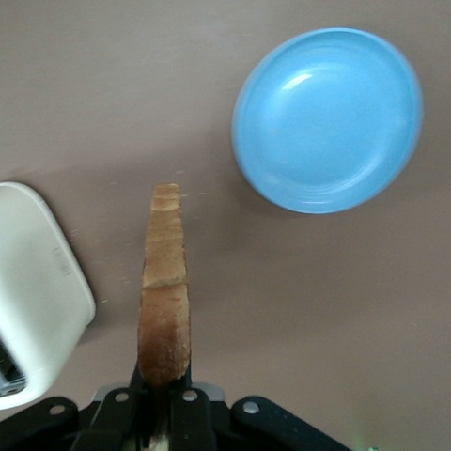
I need the width of the blue plate.
a) 5.2 centimetres b) 40.3 centimetres c) 20.4 centimetres d) 10.3 centimetres
c
What depth does the camera see the blue plate at?
a) 19.3 centimetres b) 9.0 centimetres c) 4.2 centimetres d) 41.4 centimetres
d
